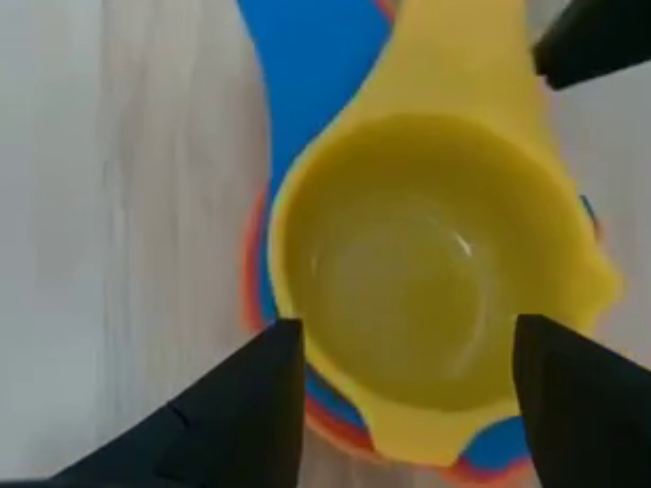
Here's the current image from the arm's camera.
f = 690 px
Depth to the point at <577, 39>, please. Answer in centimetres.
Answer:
15.9 centimeters.
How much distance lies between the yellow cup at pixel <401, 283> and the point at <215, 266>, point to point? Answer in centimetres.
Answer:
6.6 centimeters.
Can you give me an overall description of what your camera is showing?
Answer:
A yellow plastic cup with a handle and pouring spouts sits on top of a blue one, with orange-red edges showing underneath. They rest on a pale, wood-grained surface. Dark gripper fingers reach in from the edges of the view.
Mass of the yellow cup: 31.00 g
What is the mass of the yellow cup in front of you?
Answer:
The yellow cup has a mass of 31.00 g.
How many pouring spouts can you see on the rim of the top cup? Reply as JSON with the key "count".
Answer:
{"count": 2}
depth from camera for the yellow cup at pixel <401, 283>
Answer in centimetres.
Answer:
17.3 centimeters.
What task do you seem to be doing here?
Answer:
I seem to be handling or stacking colourful plastic cups.
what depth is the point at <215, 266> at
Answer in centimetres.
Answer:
21.3 centimeters.
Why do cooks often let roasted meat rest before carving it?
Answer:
Resting helps the meat hold on to more of its juices when it is cut.
